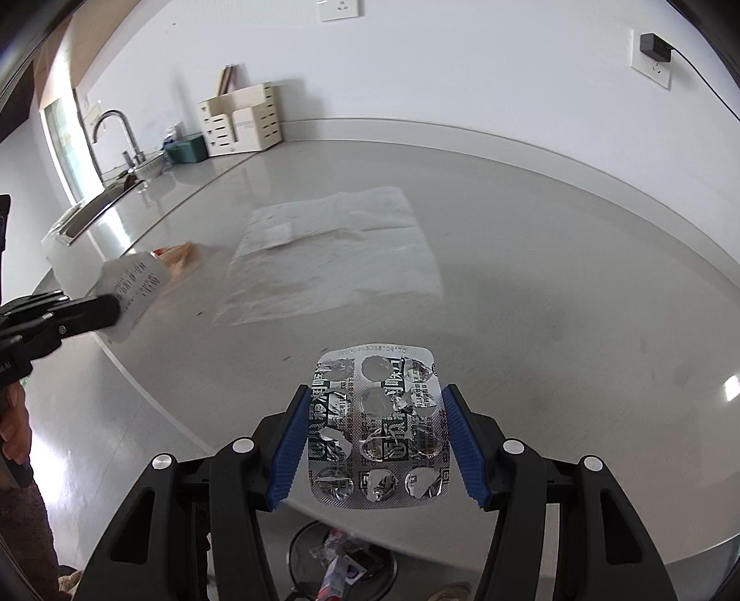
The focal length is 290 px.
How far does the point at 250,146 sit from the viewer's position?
556mm

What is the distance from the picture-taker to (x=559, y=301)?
21.2 centimetres

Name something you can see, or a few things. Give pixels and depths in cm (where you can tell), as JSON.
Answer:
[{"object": "tap", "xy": [133, 140]}, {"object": "clear plastic bag", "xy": [335, 258]}, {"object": "bin", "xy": [341, 565]}, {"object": "grey counter", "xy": [535, 276], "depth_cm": 23.4}, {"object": "empty silver blister pack", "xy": [380, 430], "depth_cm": 9.1}]

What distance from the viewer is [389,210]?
32.0 cm

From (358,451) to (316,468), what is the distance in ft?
0.051

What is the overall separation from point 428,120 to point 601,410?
1.769ft

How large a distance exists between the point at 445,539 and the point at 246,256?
289 mm

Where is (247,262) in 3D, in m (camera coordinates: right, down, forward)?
(-0.120, -0.039, 0.267)

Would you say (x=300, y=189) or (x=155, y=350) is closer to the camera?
(x=155, y=350)

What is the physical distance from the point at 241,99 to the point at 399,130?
380mm

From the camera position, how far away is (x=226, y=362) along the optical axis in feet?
0.616

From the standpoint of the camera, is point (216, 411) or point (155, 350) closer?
point (216, 411)

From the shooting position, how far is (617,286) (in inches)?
8.86

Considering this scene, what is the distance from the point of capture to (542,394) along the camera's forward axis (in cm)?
15.6

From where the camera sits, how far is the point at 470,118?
0.437m

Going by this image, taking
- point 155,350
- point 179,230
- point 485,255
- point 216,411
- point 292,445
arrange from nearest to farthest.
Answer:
point 292,445 → point 216,411 → point 155,350 → point 485,255 → point 179,230

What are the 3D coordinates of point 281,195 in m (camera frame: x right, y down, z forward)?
(-0.122, -0.147, 0.372)

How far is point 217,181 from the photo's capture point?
0.466 metres
